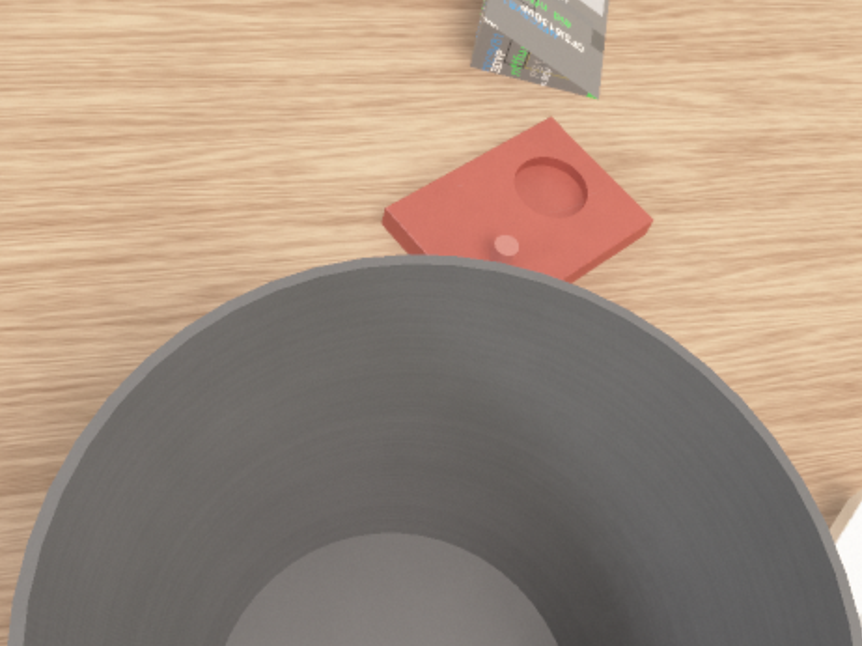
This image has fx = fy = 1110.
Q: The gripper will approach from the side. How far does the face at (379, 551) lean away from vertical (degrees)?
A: 90 deg
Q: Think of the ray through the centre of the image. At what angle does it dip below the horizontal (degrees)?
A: 58 deg
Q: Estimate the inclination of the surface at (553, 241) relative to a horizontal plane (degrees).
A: 0 deg
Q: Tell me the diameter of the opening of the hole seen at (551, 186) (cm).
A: 3 cm
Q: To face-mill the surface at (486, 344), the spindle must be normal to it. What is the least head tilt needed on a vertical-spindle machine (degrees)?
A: 71 deg
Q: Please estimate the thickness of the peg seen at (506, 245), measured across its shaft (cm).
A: 1 cm
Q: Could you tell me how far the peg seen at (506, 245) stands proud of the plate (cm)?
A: 1 cm
